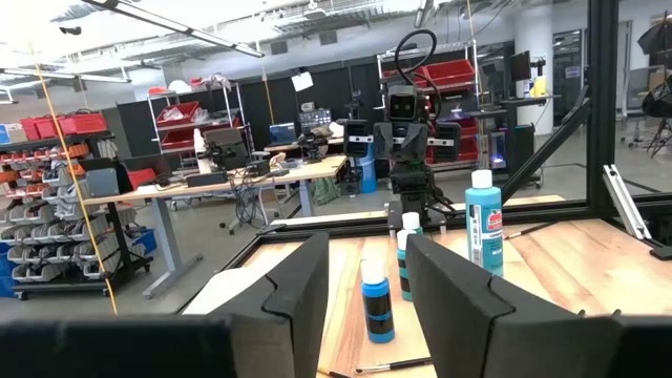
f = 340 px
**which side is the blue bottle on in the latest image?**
Right.

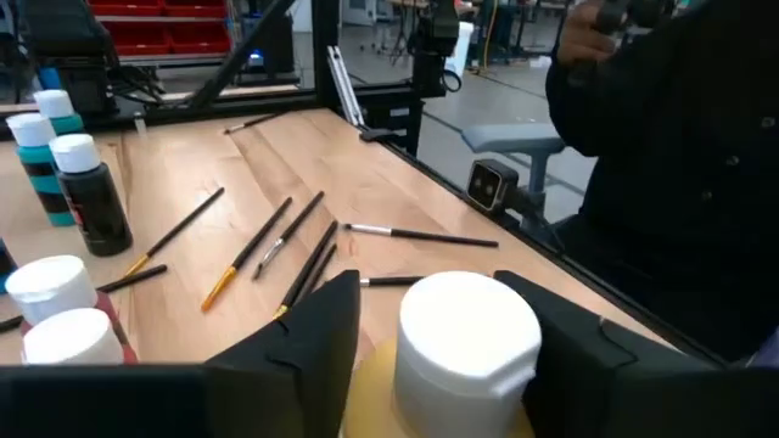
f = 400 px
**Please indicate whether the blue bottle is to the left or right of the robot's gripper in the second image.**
Left.

